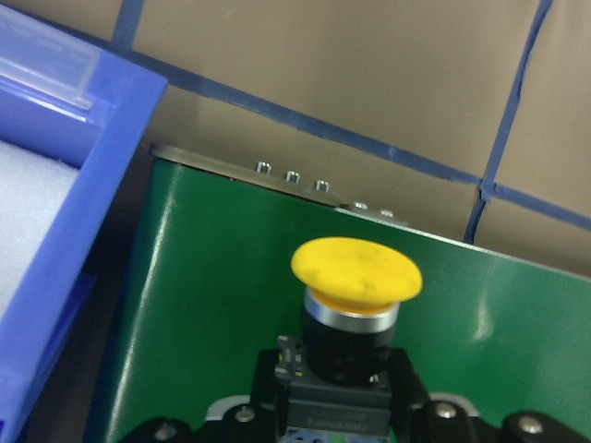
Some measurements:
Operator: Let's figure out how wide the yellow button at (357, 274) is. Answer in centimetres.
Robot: approx. 4.4 centimetres
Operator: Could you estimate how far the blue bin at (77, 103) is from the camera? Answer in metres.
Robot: approx. 0.158 metres
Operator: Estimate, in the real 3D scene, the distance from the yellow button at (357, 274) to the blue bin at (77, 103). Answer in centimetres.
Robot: approx. 11.9 centimetres
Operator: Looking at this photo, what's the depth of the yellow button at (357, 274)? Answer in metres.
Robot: approx. 0.140 metres
